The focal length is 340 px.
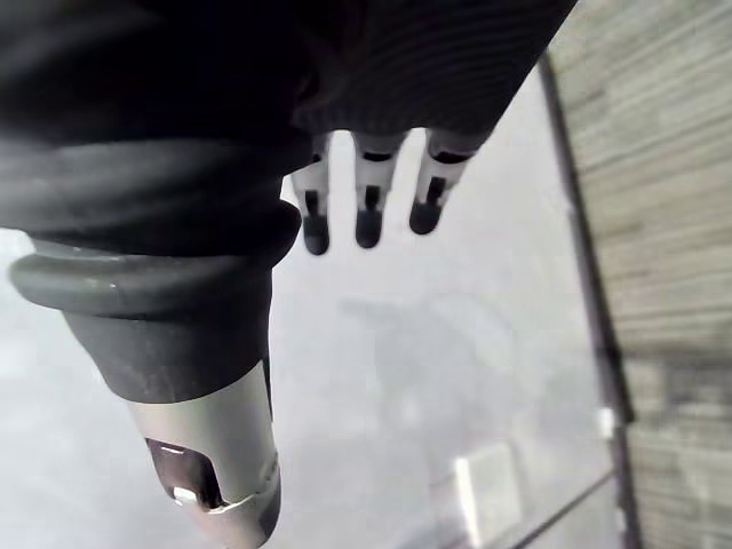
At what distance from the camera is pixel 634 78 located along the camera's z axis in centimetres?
51.8

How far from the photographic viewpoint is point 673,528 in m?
0.49

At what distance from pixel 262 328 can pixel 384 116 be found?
55mm

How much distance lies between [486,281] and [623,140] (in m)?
0.36

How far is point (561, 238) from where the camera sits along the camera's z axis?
1.754 feet

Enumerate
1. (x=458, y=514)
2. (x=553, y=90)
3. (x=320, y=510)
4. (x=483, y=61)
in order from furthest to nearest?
(x=553, y=90) → (x=458, y=514) → (x=320, y=510) → (x=483, y=61)

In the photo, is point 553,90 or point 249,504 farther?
point 553,90

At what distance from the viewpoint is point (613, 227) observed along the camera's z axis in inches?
21.65

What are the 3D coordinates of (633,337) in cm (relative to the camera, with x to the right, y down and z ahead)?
(43.6, 8.3, 53.5)

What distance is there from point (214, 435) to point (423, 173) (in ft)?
0.36

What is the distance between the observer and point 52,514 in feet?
0.59

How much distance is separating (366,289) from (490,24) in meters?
0.26

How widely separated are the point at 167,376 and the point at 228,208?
0.04 metres

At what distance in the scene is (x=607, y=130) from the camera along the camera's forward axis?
550 millimetres

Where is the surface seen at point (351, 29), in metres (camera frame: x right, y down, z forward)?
(0.000, -0.040, 0.054)

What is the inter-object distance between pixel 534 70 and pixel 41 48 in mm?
721

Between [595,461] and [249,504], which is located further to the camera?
[595,461]

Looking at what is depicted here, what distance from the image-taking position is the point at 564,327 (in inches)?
19.67

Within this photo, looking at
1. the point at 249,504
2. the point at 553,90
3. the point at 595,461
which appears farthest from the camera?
the point at 553,90

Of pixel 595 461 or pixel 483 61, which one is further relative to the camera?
pixel 595 461

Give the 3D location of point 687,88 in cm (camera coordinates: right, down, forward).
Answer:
(46.5, -27.4, 46.6)

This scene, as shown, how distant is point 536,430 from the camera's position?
426 mm

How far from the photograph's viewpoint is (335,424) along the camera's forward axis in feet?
0.91
